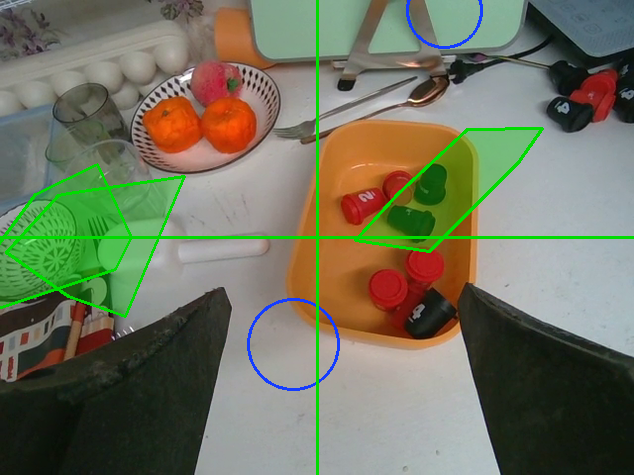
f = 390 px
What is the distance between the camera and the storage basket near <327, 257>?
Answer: 16.7 inches
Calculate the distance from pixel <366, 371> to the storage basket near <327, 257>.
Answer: 4.9 inches
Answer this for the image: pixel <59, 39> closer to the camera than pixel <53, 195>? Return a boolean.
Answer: false
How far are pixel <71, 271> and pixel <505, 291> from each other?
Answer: 17.7 inches
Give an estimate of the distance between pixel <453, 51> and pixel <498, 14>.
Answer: 2.5 inches
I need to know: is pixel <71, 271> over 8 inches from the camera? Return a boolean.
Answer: true
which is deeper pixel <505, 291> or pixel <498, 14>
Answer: pixel <498, 14>
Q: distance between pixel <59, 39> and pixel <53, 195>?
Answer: 10.4 inches
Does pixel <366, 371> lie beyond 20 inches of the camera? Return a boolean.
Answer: false
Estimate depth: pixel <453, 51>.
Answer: 19.6 inches
